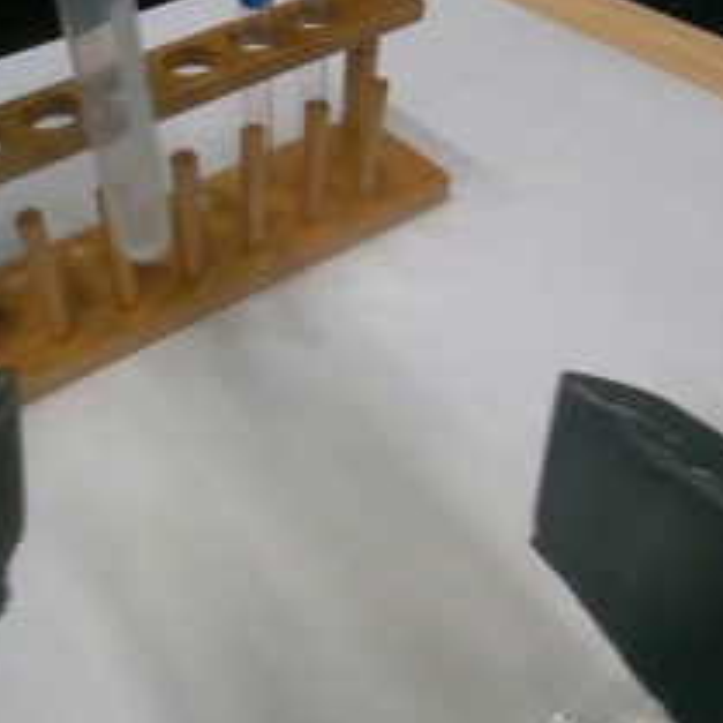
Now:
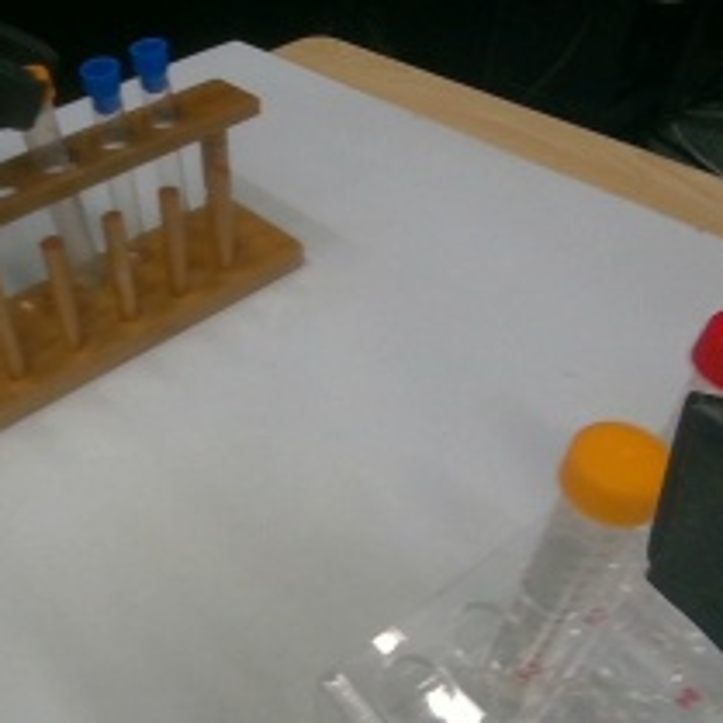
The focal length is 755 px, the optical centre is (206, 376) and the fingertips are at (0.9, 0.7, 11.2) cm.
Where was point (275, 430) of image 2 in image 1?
[415, 391]
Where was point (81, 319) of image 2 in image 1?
[203, 248]
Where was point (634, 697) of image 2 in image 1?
out of view
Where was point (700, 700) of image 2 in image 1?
out of view
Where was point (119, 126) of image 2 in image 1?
[264, 23]
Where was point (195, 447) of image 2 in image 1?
[324, 404]
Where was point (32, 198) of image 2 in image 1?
[164, 103]
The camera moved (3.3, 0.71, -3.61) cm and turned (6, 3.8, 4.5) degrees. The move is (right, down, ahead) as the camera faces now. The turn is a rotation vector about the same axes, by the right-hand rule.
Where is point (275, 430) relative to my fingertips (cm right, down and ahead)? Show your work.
In image 1: (415, 391)
Lens distortion: small
With the camera's turn undone = (415, 391) rotated by (-6, -3.8, -4.5) degrees = (367, 455)
Disparity in x = 367 - 275 = 92 px
Pixels from centre = 367 - 206 = 161 px
Depth = (focal length * move right - pixels from centre * move ahead) / disparity = (755 * 3.3 - 161 * (-3.61)) / 92 = (2491.5 - (-581.21)) / 92 = 3072.71 / 92 = 33.4 cm
Right of the camera = (x - centre x) * depth / focal length = (275 - 206) * 33.4 / 755 = 3.1 cm
Down from the camera = (y - centre y) * depth / focal length = (430 - 376) * 33.4 / 755 = 2.4 cm
From the fingertips = (right, down, depth) - fingertips = (3.1, 2.4, 33.4) - (0.9, 0.7, 11.2) = (2.2, 1.7, 22.2) cm
Is that point where the fingertips would close? no
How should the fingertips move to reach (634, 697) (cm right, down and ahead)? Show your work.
In image 1: out of view, so can't triangulate
Estimated depth ≈ 17.1 cm
Right of the camera ≈ 9.8 cm
Down from the camera ≈ 7.4 cm
From the fingertips = (right, down, depth) - fingertips = (9.8, 7.4, 17.1) - (0.9, 0.7, 11.2) = (8.9, 6.7, 5.9) cm
Is that point where the fingertips would close? no
